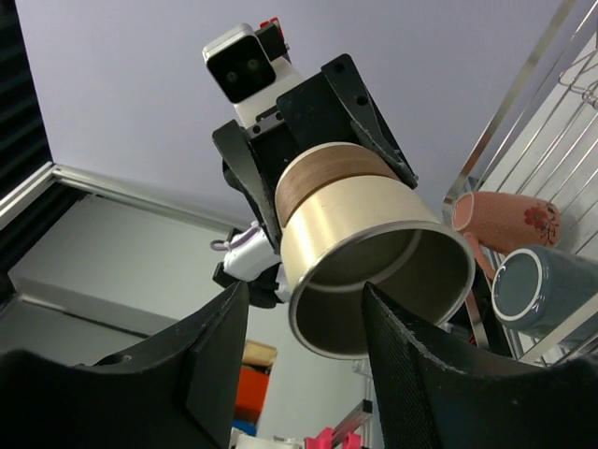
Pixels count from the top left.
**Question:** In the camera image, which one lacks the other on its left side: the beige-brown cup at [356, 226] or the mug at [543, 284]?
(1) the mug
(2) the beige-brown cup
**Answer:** (2) the beige-brown cup

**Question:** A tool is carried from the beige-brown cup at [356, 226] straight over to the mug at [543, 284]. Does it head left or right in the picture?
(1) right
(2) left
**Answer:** (1) right

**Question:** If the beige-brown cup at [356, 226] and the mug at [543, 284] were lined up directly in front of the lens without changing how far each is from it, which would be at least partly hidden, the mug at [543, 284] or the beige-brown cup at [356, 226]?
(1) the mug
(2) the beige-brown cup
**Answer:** (1) the mug

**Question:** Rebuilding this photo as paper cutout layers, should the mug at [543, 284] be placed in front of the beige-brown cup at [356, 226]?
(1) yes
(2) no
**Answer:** (2) no

